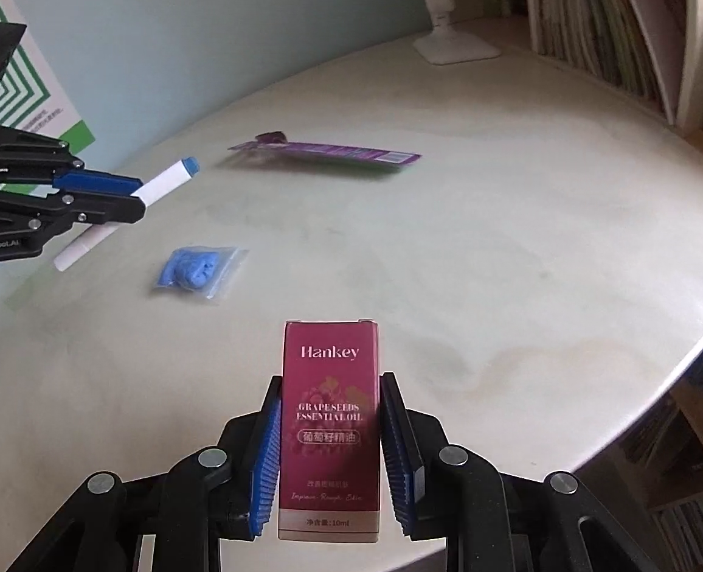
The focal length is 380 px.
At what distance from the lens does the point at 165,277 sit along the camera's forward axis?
0.29 metres

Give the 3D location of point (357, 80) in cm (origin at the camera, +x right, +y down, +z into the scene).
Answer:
(1.3, -30.4, 49.3)

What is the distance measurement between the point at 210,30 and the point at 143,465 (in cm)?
62.8

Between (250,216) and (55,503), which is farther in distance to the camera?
(250,216)

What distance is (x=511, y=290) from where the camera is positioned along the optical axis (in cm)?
22.2

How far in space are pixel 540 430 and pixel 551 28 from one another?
1.767 ft

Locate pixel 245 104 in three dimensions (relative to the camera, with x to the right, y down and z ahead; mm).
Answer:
(-172, -301, 549)

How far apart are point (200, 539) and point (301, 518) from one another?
1.95 inches

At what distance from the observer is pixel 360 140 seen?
0.38 m

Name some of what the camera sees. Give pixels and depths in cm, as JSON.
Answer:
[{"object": "round table", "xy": [509, 276], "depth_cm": 22.9}, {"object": "maroon Hankey essential oil box", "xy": [331, 428], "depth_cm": 10.0}, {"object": "purple package", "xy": [327, 151], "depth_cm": 34.8}]

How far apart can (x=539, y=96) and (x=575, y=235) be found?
0.23 meters

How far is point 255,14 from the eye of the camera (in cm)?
49.6

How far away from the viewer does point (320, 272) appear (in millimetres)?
272

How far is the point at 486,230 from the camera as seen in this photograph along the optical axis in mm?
257

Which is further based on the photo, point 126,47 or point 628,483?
point 628,483

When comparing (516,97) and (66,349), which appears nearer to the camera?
(66,349)

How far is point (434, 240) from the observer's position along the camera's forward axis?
264 mm

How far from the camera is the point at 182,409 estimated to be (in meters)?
0.23
